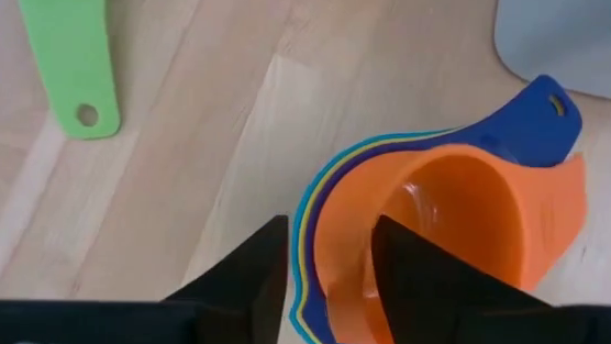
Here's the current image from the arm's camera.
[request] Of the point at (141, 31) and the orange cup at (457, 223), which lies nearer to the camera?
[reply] the orange cup at (457, 223)
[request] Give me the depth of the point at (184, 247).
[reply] approximately 17.4 cm
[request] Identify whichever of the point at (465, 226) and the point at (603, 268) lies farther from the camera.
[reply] the point at (603, 268)
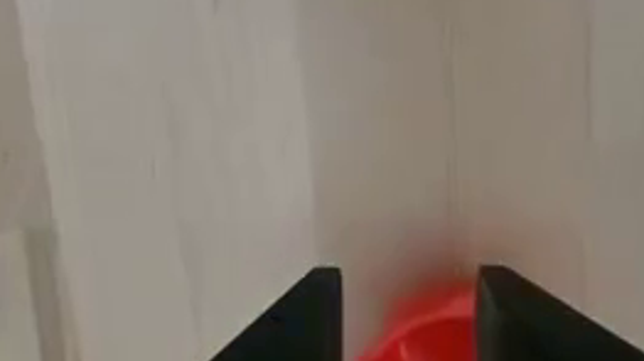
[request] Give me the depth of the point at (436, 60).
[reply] approximately 25.5 cm
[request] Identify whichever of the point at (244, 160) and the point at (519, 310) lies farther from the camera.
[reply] the point at (244, 160)
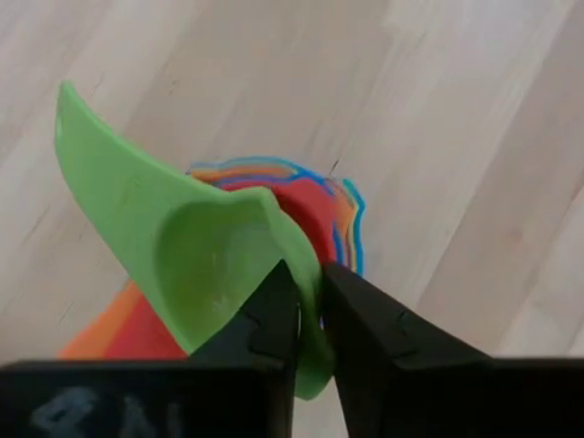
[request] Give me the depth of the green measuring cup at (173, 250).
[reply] approximately 10.4 cm
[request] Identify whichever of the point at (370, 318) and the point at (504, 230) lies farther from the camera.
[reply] the point at (504, 230)
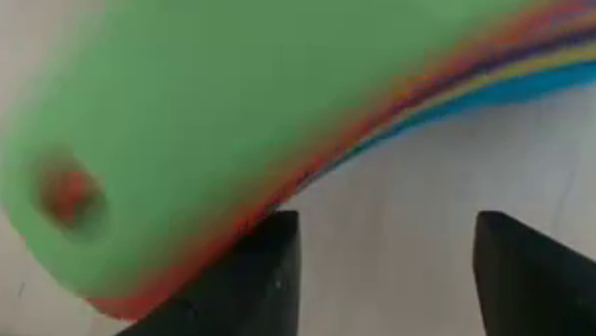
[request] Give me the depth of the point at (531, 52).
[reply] approximately 9.1 cm
